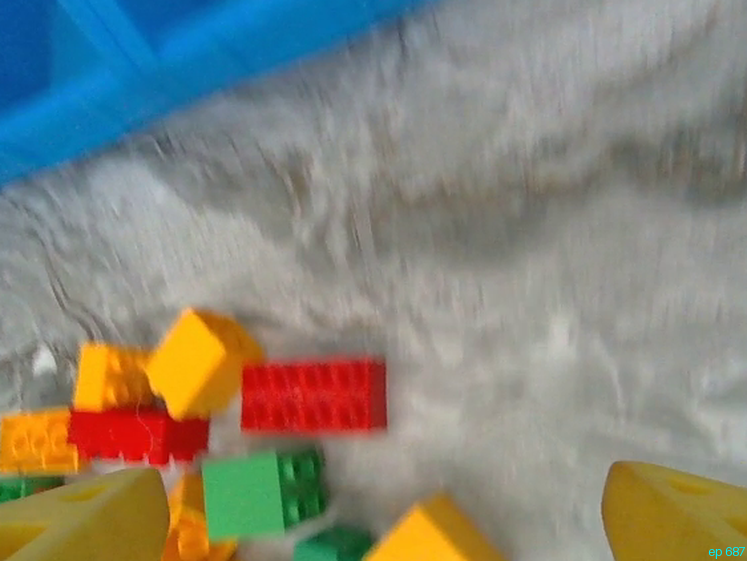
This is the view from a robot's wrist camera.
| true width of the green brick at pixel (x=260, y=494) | 3.2 centimeters |
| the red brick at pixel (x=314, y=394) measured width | 3.0 centimeters |
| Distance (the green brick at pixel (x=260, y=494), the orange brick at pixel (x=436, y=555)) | 7.4 centimeters |
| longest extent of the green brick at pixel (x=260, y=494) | 5.1 centimeters |
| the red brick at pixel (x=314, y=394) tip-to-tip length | 6.5 centimeters |
